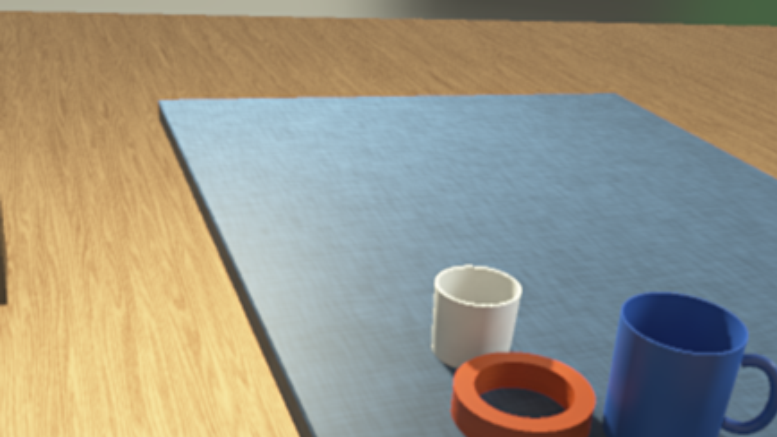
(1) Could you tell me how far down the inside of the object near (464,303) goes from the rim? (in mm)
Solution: 54 mm
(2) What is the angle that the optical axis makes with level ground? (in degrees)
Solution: 23°
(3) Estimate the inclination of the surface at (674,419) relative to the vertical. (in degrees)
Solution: 2°
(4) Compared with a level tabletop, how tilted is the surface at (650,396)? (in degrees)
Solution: 88°
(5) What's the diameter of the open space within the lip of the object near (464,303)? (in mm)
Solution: 67 mm
